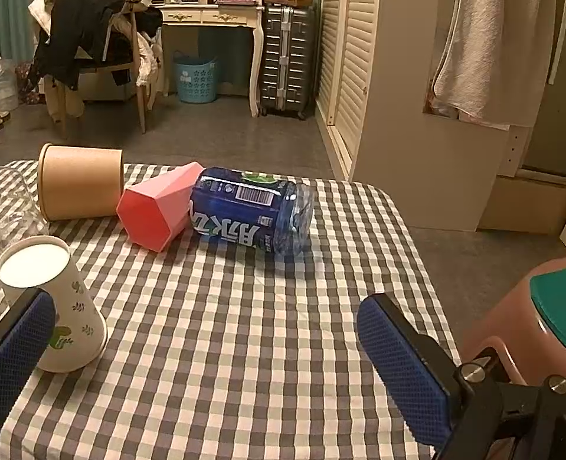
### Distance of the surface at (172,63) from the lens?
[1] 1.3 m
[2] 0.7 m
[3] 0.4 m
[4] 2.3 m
4

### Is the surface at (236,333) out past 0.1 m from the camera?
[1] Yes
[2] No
1

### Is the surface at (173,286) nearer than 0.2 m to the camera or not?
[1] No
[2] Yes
1

